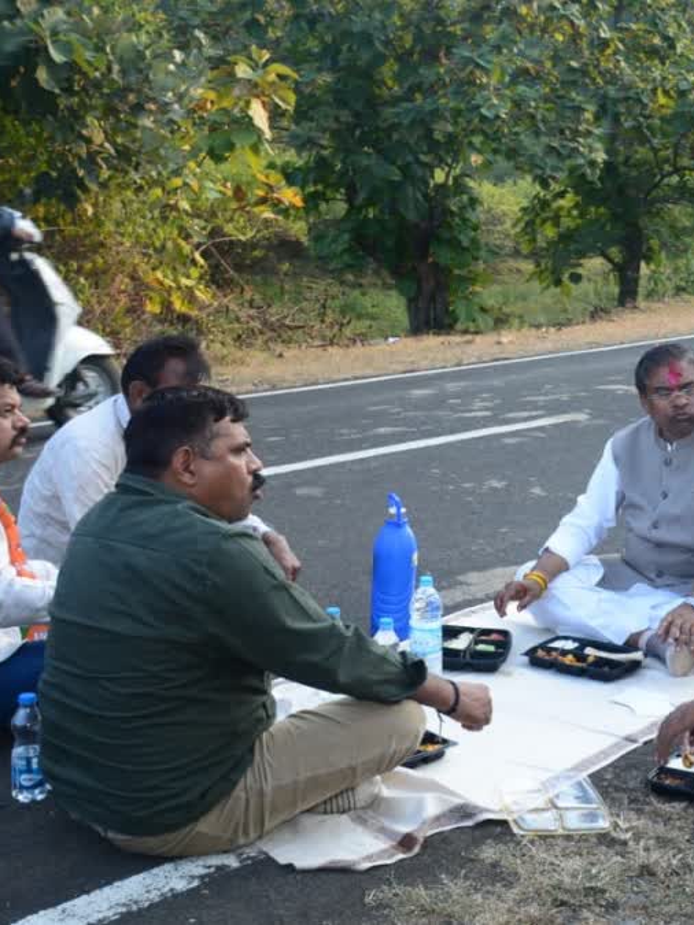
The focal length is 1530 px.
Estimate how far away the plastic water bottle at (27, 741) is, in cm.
457.0
